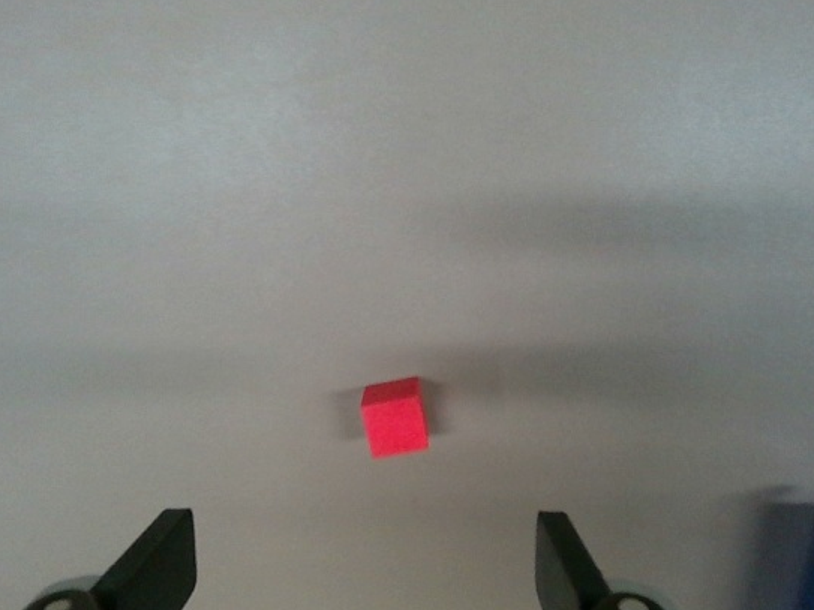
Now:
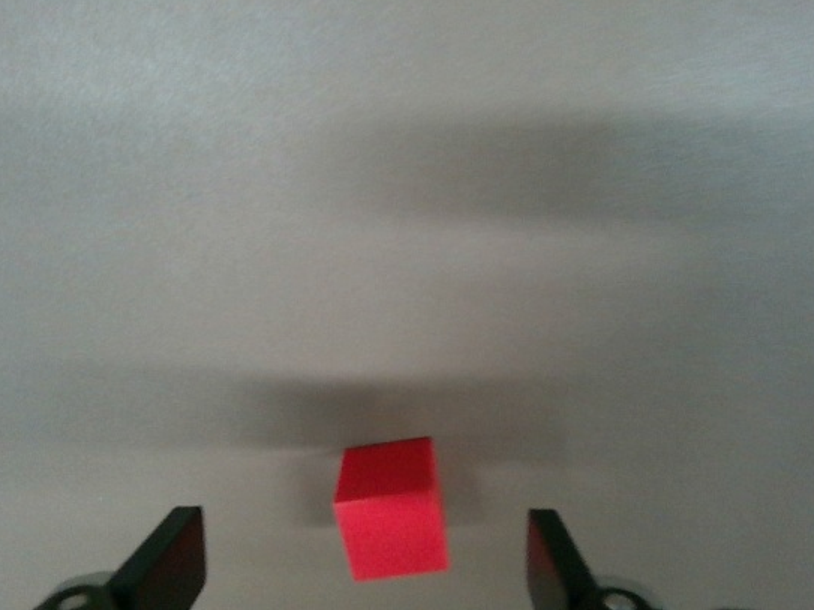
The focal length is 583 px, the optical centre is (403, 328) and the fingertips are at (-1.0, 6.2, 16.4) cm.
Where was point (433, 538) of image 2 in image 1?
[423, 429]
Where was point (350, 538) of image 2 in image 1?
[370, 429]
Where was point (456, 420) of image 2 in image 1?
[436, 367]
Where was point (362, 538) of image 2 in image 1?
[377, 428]
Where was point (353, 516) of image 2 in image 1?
[372, 415]
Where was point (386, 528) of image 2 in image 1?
[396, 423]
